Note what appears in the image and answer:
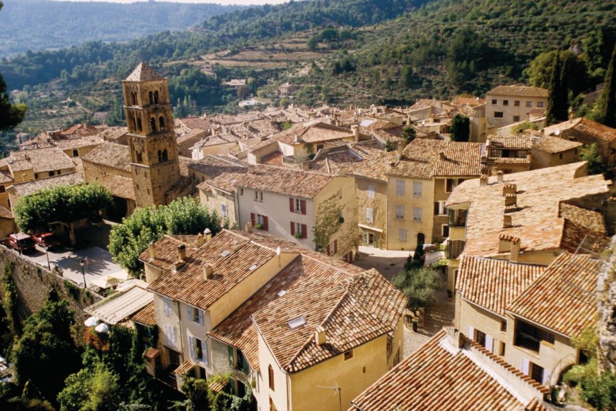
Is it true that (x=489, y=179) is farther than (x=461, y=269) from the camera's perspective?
Yes

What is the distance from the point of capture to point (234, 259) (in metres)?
25.4

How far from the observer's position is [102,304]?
102ft

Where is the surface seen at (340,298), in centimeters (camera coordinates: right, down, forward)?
(120, 342, 2064)

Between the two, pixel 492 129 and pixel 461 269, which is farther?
pixel 492 129

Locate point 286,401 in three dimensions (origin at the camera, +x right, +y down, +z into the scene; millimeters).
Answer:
(-685, 6227, 17766)

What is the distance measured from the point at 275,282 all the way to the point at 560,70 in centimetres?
3893

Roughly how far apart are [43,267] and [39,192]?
1321 cm

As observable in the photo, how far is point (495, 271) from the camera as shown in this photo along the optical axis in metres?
19.7

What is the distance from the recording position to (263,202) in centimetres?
3722

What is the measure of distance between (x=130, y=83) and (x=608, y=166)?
128 feet

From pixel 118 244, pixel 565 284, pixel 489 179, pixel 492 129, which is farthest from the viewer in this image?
pixel 492 129

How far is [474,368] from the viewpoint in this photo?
15148 millimetres

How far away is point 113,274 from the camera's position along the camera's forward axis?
38.5 m

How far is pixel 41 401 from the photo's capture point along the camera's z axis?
32.8m

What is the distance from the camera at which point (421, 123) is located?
61.8 meters

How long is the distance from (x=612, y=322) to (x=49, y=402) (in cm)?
3246

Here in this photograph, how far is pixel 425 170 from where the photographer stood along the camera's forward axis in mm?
36875

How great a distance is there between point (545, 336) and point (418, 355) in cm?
387

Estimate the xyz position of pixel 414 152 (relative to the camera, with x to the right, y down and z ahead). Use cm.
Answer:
(739, -368, 3884)

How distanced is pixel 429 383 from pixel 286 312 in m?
6.84

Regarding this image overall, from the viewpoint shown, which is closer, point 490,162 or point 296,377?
point 296,377

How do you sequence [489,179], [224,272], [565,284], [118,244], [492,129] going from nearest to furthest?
[565,284] → [224,272] → [489,179] → [118,244] → [492,129]
